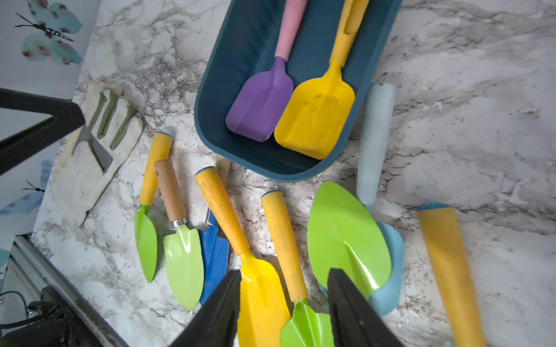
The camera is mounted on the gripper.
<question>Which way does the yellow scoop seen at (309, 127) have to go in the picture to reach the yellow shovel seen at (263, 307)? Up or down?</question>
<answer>down</answer>
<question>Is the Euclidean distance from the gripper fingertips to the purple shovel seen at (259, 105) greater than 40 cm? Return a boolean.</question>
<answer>false</answer>
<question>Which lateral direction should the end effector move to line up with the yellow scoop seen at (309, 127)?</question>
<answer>right</answer>
